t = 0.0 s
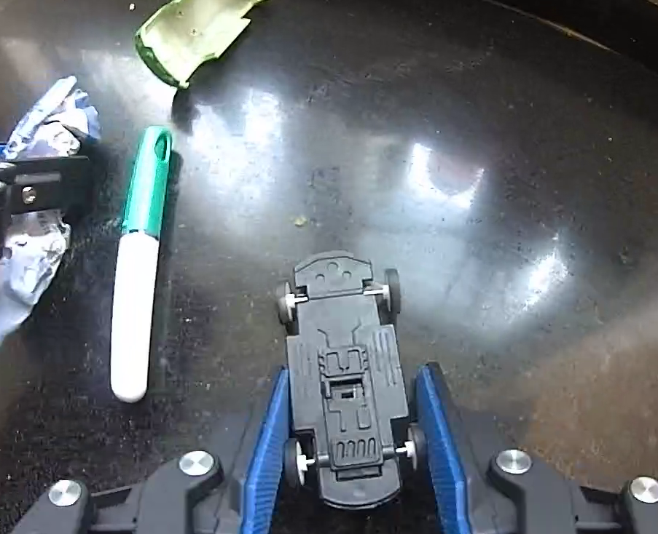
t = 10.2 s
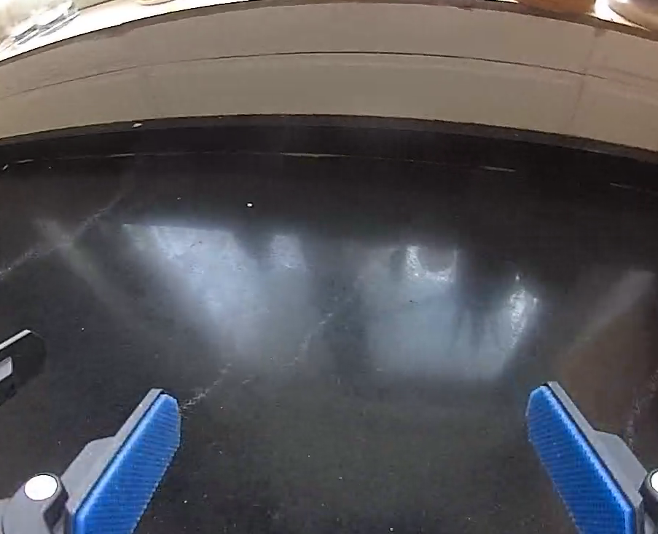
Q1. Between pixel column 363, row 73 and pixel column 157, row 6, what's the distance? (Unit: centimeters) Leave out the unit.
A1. 23

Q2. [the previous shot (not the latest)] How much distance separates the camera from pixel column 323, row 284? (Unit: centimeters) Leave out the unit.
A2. 14

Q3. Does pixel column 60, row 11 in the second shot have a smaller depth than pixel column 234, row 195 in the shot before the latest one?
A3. no

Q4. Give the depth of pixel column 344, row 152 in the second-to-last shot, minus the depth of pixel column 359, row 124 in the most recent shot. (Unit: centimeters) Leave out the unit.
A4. -27

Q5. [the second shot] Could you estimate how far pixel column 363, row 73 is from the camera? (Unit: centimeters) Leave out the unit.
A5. 39

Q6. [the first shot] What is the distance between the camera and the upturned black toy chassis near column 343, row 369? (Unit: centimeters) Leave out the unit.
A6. 12

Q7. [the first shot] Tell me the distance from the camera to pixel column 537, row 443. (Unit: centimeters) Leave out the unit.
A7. 12

